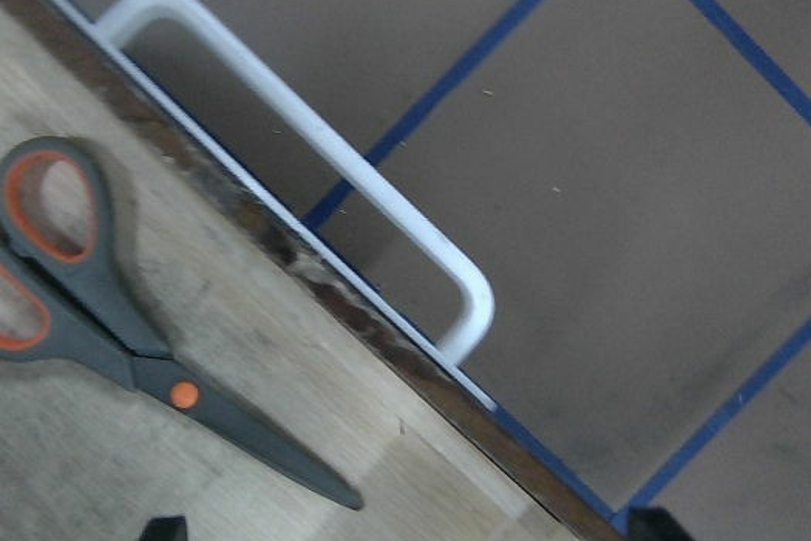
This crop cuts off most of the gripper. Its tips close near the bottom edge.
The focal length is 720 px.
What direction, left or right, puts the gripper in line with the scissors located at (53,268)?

left

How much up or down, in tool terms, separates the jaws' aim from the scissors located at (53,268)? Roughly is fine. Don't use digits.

five centimetres up

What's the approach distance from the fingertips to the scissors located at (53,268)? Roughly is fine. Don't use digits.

ten centimetres

